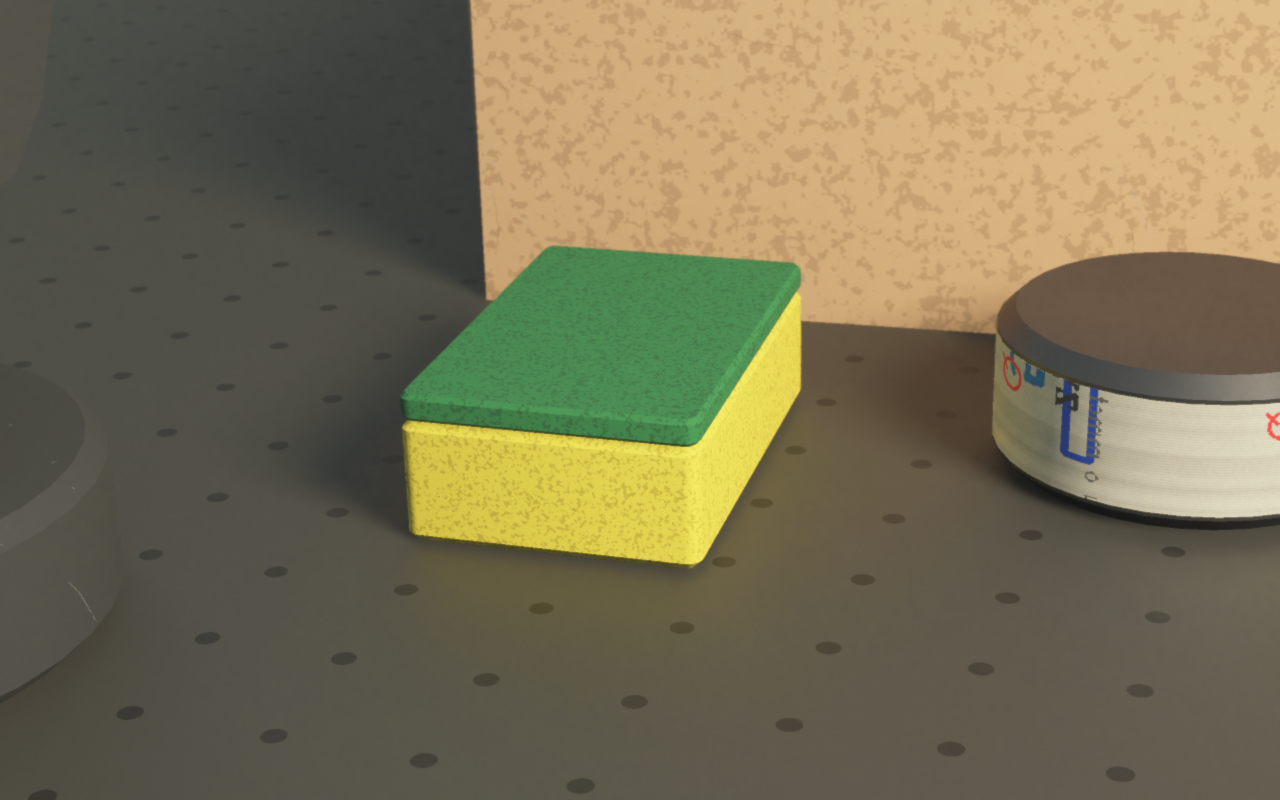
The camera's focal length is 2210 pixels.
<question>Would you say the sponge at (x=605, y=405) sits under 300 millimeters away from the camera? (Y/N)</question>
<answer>N</answer>
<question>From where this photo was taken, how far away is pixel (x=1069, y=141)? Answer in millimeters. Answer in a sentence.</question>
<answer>From where the picture was taken, pixel (x=1069, y=141) is about 545 millimeters away.</answer>
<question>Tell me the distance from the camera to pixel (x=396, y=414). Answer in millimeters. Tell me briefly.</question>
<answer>Pixel (x=396, y=414) lies at roughly 529 millimeters from the camera.</answer>
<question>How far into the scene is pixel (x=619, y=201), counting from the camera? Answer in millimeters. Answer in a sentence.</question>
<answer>The distance between the camera and pixel (x=619, y=201) comes out to 581 millimeters.</answer>
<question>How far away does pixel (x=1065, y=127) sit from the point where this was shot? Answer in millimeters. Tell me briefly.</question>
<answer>Pixel (x=1065, y=127) appears at a camera distance of 544 millimeters.</answer>
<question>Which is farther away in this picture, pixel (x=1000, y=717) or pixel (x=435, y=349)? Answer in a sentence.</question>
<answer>Of pixel (x=1000, y=717) and pixel (x=435, y=349), the more distant from the viewpoint is pixel (x=435, y=349).</answer>
